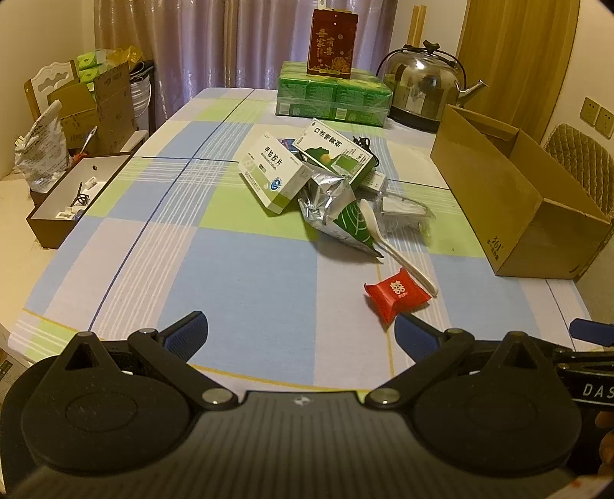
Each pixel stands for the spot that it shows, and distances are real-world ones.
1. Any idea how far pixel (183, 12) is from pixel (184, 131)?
roughly 1237 mm
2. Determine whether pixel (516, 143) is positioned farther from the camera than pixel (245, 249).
Yes
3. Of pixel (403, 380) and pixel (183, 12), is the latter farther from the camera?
Yes
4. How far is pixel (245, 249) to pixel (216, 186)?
My estimate is 137 mm.
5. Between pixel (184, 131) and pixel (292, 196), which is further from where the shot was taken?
Pixel (184, 131) is more distant.
